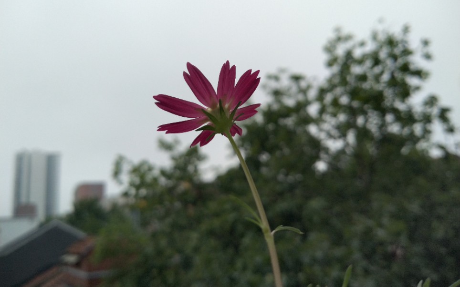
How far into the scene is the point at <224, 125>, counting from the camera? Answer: about 0.232m
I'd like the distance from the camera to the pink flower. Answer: about 0.242m
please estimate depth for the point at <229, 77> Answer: about 0.233m
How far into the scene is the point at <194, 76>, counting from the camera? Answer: about 0.235m
